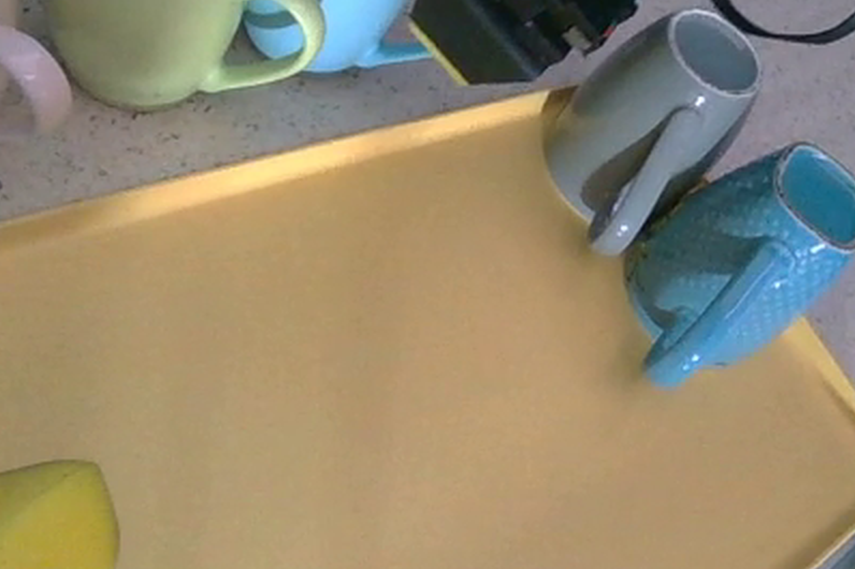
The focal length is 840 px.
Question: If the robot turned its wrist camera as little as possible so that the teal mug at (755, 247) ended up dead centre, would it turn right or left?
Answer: right

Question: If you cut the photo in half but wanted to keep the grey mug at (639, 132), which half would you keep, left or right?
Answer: right

